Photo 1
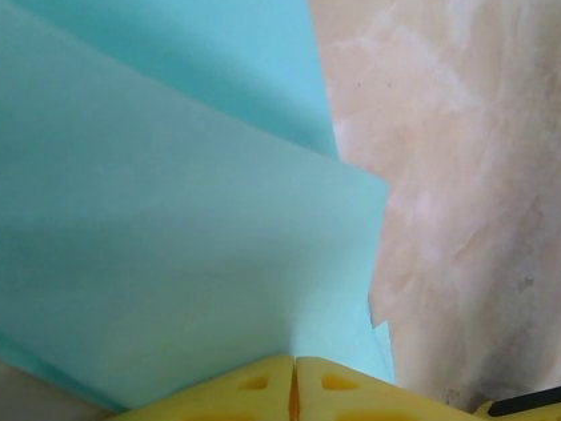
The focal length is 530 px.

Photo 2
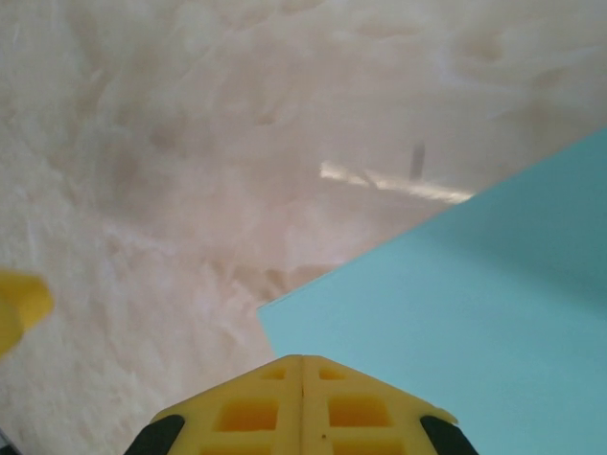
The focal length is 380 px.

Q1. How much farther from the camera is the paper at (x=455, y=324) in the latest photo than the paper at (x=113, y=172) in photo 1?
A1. 6.5 cm

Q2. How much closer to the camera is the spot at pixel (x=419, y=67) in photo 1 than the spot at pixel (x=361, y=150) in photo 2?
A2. 3.0 cm

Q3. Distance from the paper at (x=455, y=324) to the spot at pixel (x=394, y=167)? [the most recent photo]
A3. Roughly 5.8 cm

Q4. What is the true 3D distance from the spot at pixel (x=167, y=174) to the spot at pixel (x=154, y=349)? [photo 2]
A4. Roughly 10.5 cm

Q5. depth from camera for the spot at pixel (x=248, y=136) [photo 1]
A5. Roughly 7.6 cm

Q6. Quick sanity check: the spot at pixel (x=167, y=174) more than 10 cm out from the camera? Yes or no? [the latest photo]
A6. Yes

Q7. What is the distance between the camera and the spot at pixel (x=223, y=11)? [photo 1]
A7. Roughly 7.0 cm

